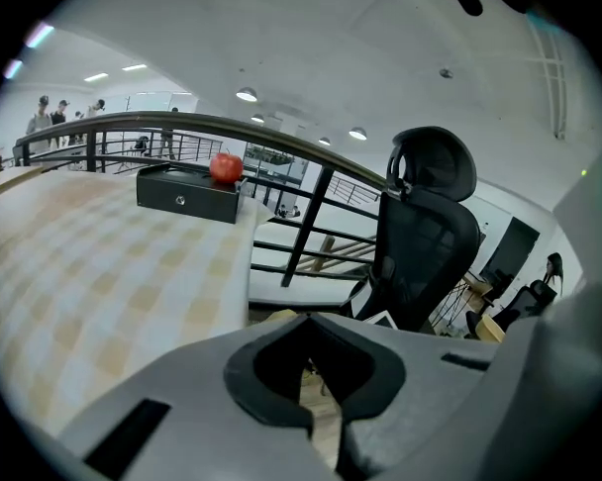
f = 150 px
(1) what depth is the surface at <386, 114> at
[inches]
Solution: I'd say 117.4 inches.
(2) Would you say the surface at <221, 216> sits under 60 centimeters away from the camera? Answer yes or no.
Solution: Yes.
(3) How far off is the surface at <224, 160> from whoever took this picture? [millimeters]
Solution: It's about 295 millimeters away.
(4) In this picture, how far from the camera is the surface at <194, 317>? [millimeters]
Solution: I'd estimate 129 millimeters.
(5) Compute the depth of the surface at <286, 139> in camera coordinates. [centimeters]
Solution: That's 58.0 centimeters.
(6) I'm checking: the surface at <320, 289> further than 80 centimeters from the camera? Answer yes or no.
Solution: Yes.
